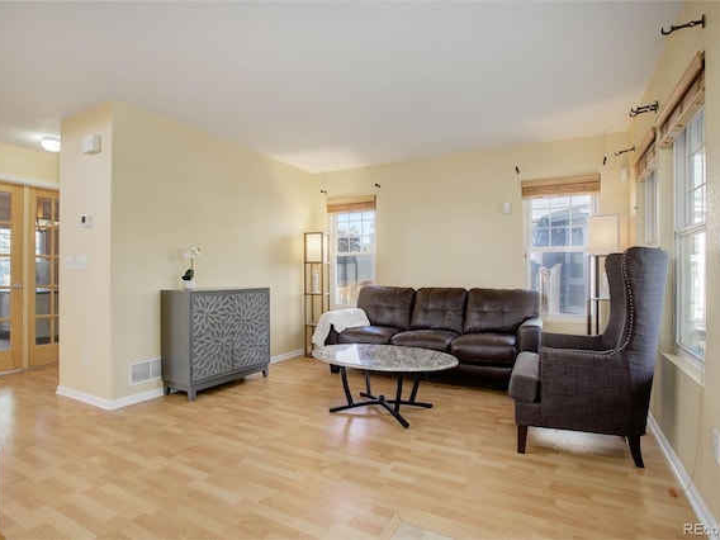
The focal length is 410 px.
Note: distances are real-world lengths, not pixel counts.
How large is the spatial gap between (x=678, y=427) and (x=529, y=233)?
2.68 metres

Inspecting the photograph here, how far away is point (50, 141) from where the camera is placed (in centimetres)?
408

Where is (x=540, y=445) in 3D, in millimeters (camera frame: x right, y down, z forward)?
(1155, 1124, 2615)

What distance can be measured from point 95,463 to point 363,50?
2984 mm

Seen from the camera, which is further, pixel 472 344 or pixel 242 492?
pixel 472 344

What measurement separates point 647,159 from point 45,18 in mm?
4042

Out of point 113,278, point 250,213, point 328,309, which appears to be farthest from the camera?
point 328,309

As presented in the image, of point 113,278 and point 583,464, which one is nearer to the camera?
point 583,464

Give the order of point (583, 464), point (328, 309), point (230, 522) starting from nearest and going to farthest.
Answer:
point (230, 522)
point (583, 464)
point (328, 309)

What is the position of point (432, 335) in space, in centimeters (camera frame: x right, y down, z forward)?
(74, 66, 413)

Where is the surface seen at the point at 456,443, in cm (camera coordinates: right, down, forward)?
(63, 112, 265)

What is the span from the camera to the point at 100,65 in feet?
9.16

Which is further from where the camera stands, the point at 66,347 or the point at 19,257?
the point at 19,257

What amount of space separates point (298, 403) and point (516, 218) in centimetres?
309

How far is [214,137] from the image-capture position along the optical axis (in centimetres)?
430

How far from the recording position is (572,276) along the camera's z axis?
174 inches

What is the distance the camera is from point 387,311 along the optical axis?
4836 millimetres

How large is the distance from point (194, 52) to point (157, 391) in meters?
2.82

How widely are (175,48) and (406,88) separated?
163 cm

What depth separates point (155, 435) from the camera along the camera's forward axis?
2.80 m

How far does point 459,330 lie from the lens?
441 centimetres

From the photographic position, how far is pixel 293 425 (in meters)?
2.97

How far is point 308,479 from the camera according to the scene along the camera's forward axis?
86.1 inches
